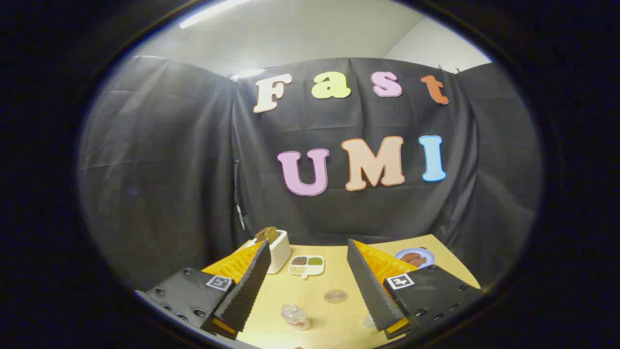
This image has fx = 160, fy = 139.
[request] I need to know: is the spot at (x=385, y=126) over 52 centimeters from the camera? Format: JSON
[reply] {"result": true}
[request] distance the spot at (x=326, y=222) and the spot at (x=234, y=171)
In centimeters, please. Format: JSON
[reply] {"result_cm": 65.7}
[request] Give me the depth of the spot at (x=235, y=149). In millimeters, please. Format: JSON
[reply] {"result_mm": 902}
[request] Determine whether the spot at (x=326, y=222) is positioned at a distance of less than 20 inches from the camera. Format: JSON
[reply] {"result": false}
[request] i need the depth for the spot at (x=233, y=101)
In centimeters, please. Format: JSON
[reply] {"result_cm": 88.4}
